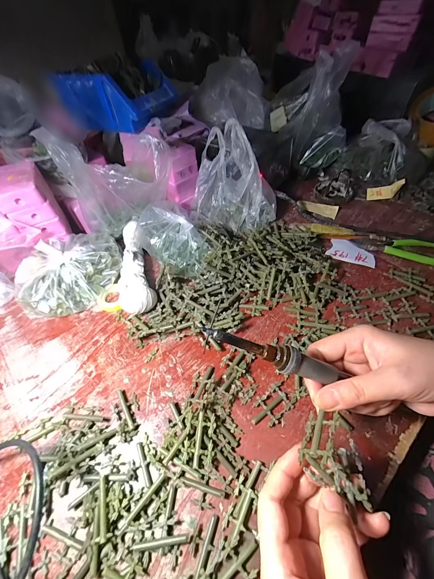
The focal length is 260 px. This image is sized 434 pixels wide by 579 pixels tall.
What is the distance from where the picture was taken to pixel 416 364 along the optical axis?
0.632 ft

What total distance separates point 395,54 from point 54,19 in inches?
24.59

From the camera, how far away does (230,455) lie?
243 millimetres

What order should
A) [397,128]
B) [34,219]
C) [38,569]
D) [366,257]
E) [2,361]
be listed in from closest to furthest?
[38,569], [2,361], [34,219], [366,257], [397,128]

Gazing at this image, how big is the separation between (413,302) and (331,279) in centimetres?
10.9

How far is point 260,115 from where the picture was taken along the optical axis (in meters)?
0.546

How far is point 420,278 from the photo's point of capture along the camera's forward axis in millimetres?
365

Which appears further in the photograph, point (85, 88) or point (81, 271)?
point (85, 88)

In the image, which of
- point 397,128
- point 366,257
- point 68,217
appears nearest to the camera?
point 366,257

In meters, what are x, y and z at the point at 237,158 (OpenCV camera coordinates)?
(0.029, -0.191, 0.376)

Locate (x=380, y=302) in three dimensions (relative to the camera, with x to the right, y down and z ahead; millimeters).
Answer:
(220, 17, 345)

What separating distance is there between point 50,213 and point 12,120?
18.1cm

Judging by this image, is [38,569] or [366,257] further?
[366,257]

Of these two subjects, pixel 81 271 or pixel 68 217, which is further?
pixel 68 217

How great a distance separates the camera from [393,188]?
1.555 ft

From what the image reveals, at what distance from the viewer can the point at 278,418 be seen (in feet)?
0.858

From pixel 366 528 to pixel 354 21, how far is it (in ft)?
2.789

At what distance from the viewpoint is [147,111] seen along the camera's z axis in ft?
1.335

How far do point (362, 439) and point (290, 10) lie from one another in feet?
2.875

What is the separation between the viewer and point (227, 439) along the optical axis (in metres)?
0.249

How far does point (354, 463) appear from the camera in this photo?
19.7cm

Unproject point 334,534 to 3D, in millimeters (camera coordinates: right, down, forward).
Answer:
(68, 143, 150)

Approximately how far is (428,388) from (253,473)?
0.522 ft
